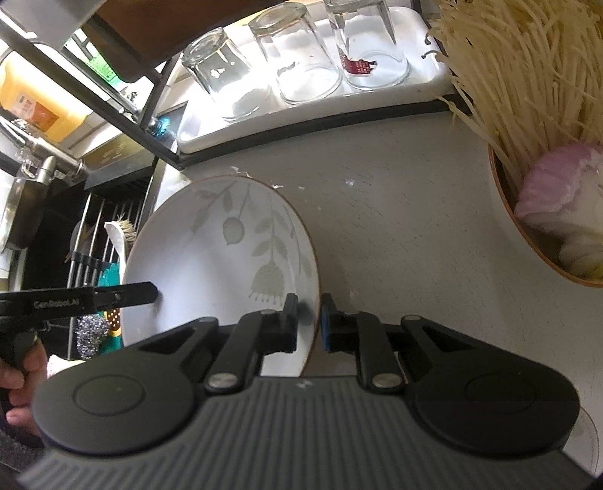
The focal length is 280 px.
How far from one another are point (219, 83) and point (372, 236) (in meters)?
0.23

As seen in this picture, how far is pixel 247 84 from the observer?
0.26 m

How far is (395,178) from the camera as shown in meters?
0.20

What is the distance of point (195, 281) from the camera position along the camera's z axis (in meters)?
0.20

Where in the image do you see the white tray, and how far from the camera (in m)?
(421, 87), 0.185 m

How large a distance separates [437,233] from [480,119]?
86 millimetres

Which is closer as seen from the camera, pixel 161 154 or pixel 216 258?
pixel 216 258

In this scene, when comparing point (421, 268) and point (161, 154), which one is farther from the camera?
point (161, 154)

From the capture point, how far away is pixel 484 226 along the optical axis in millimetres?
163

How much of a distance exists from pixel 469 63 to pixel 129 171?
1.326ft

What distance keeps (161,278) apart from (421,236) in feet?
0.65

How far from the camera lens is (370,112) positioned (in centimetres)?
21.0

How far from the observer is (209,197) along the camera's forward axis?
0.19 m

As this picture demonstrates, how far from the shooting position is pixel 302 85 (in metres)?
0.24

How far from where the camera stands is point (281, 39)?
20.5 centimetres

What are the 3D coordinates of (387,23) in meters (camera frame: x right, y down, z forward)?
(0.067, -0.170, 0.174)

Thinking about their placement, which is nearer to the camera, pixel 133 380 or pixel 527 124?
pixel 133 380

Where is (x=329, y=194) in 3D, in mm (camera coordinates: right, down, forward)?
(18, -28, 210)
